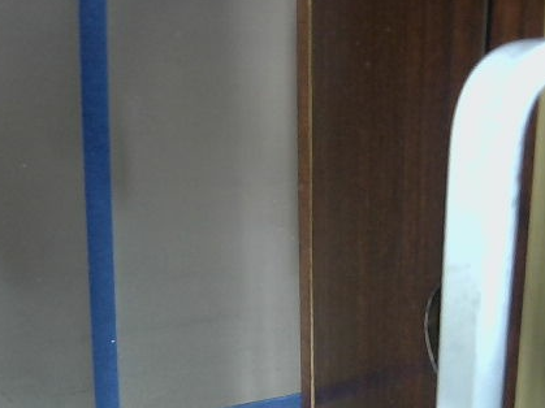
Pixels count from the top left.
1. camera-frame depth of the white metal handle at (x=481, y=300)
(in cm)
The white metal handle at (x=481, y=300) sits about 12.0 centimetres away.
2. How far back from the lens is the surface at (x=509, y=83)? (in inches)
I'd estimate 4.4 inches.
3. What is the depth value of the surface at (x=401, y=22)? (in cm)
Looks like 19.4 centimetres.
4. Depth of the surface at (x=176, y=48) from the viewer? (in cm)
24.4 centimetres from the camera.
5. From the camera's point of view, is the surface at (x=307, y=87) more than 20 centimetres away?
Yep
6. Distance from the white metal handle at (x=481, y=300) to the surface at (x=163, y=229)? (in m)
approx 0.161 metres
